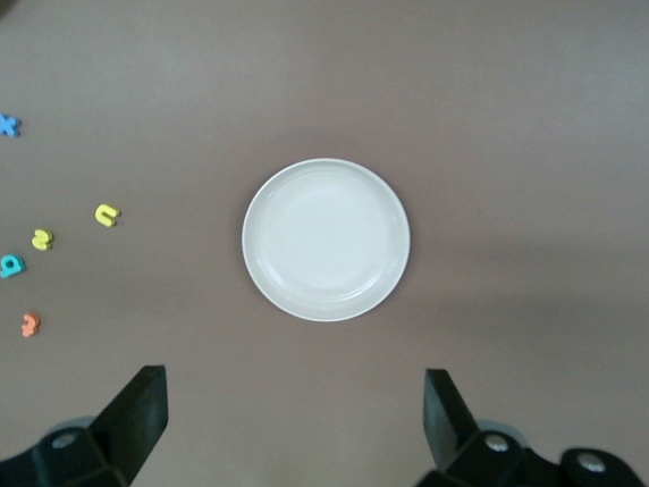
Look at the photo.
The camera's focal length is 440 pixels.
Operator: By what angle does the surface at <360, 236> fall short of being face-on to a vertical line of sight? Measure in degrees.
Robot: roughly 2°
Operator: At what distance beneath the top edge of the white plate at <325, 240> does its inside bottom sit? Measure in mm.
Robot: roughly 17 mm
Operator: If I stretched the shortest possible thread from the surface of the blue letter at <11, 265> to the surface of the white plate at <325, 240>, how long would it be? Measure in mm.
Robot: roughly 295 mm
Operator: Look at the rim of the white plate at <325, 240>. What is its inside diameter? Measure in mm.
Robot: roughly 188 mm
